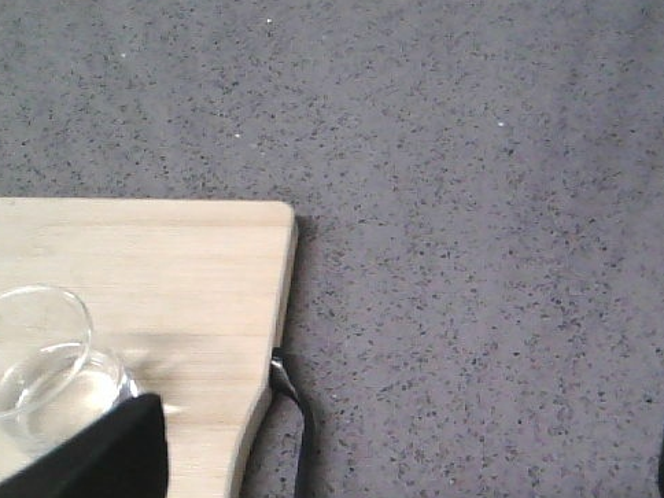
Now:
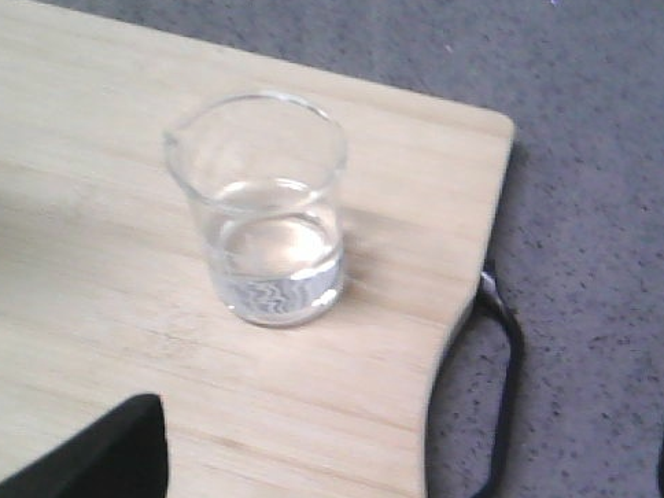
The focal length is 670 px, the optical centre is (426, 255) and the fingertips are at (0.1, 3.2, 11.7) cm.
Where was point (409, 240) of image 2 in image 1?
[202, 352]
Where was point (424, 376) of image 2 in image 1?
[223, 479]
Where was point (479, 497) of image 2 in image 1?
out of view
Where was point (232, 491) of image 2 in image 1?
out of view
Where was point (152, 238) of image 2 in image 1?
out of view
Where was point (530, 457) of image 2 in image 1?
out of view
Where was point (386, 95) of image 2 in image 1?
[170, 209]
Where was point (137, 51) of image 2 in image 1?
out of view
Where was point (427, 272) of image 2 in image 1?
[220, 378]
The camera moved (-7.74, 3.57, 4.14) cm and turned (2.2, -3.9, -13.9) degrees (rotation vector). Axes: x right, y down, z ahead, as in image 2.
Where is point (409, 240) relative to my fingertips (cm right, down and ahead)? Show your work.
Same point in image 1: (202, 352)
Lens distortion: small
Corrected for the turn = (202, 352) rotated by (-2.2, 3.9, 13.9) degrees = (231, 325)
Parallax in x = 231 - 409 = -178 px
Pixels from centre = 231 - 426 = -195 px
Depth = (focal length * move right - pixels from centre * move ahead) / parallax = (670 * (-7.74) - (-195) * 4.14) / (-178) = (-5185.8 - (-807.3)) / (-178) = -4378.5 / (-178) = 24.6 cm
Right of the camera = (x - centre x) * depth / focal length = (409 - 426) * 24.6 / 670 = -0.6 cm
Down from the camera = (y - centre y) * depth / focal length = (240 - 255) * 24.6 / 670 = -0.6 cm
Offset = (right, down, depth) - fingertips = (-0.6, -0.6, 24.6) - (0.1, 3.2, 11.7) = (-0.7, -3.8, 12.9) cm
Between the fingers? no
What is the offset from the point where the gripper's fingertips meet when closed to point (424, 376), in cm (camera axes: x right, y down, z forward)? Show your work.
Same point in image 1: (223, 479)
Lens distortion: small
Corrected for the turn = (223, 479) rotated by (-2.2, 3.9, 13.9) degrees = (219, 453)
Parallax in x = 219 - 424 = -205 px
Pixels from centre = 219 - 426 = -207 px
Depth = (focal length * move right - pixels from centre * move ahead) / parallax = (670 * (-7.74) - (-207) * 4.14) / (-205) = (-5185.8 - (-856.98)) / (-205) = -4328.82 / (-205) = 21.1 cm
Right of the camera = (x - centre x) * depth / focal length = (424 - 426) * 21.1 / 670 = -0.1 cm
Down from the camera = (y - centre y) * depth / focal length = (376 - 255) * 21.1 / 670 = 3.8 cm
Offset = (right, down, depth) - fingertips = (-0.1, 3.8, 21.1) - (0.1, 3.2, 11.7) = (-0.2, 0.6, 9.4) cm
Between the fingers? no
